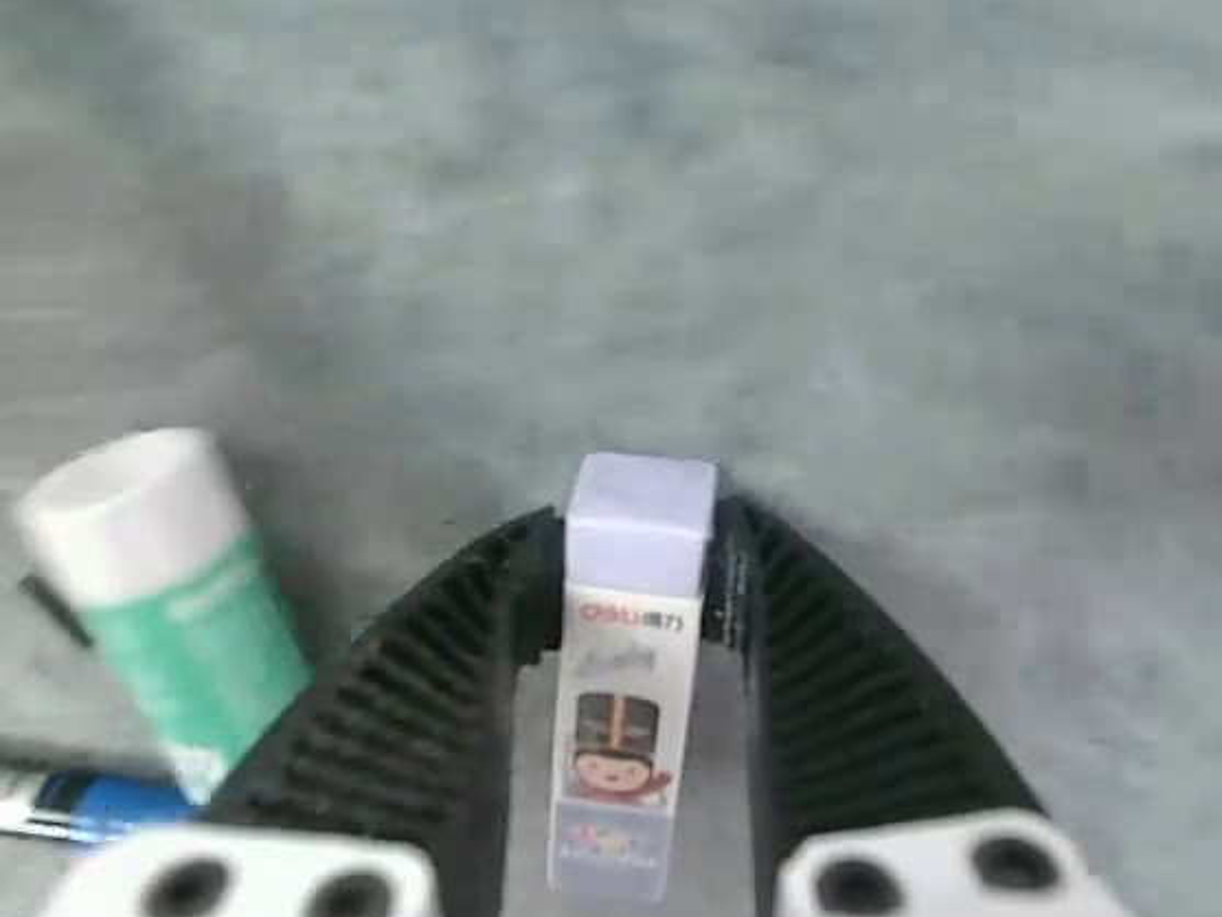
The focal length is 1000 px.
The estimated depth of the green-and-white glue stick @ column 139, row 529 from the camera is 11 cm.
